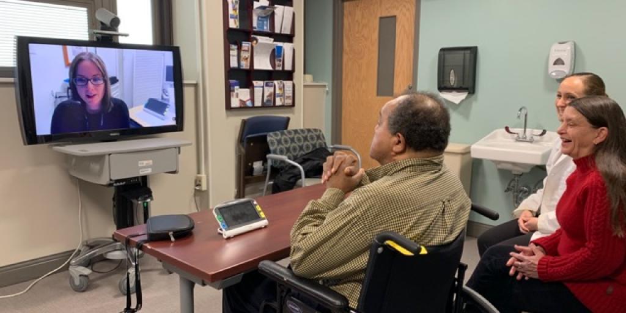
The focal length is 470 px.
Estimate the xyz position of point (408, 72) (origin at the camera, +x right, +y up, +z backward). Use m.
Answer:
(0.83, 0.73, -4.06)

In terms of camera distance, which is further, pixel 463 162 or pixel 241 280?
pixel 463 162

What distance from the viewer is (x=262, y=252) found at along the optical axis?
4.68ft

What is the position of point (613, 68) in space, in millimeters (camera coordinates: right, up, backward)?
(1963, 577, -3049)

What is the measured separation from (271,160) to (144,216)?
1.11 metres

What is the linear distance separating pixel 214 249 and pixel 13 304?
1.78 meters

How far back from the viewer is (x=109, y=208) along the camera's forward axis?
314 centimetres

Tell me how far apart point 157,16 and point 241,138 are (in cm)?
114

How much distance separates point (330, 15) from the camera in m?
4.52

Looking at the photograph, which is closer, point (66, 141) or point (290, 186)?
point (66, 141)

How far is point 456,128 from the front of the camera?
3789 mm

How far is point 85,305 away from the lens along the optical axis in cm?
253

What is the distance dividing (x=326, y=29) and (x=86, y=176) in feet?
8.96

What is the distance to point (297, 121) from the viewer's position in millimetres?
4316

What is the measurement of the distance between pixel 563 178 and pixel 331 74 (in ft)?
9.34

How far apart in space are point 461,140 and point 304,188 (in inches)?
78.0

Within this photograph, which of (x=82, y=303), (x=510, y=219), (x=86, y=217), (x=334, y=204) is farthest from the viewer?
(x=510, y=219)

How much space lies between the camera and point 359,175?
1.38 meters

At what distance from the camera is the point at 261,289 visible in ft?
5.36

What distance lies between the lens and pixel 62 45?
2549mm

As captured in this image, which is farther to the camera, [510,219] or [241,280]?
[510,219]

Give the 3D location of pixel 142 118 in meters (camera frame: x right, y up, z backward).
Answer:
(-1.10, 0.24, -3.00)

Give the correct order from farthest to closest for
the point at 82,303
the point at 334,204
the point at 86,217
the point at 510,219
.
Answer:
the point at 510,219 > the point at 86,217 > the point at 82,303 > the point at 334,204
